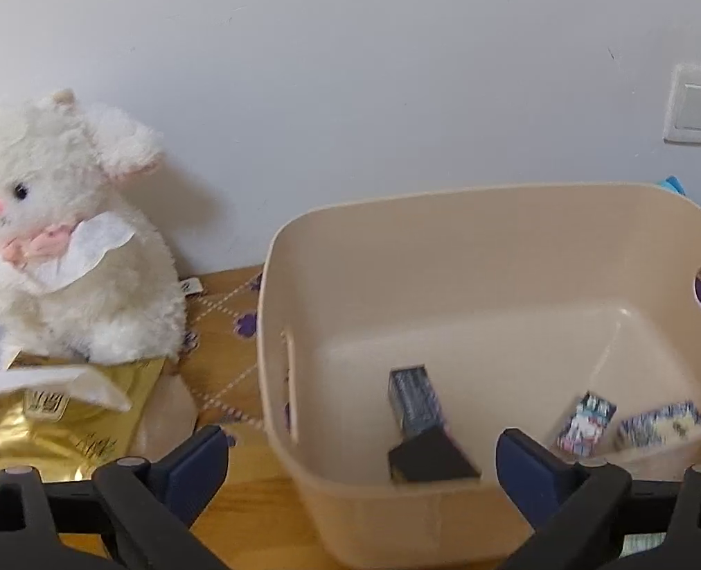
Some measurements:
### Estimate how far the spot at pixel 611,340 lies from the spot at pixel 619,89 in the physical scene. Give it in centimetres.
Somewhere around 24.7 cm.

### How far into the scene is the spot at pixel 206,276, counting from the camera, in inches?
About 18.8 in.

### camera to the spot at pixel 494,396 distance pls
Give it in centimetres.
That's 34.5 cm.

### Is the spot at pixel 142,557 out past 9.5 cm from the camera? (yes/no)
No.

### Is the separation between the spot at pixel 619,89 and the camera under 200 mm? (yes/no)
No.

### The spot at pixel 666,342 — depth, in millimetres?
About 350 mm.

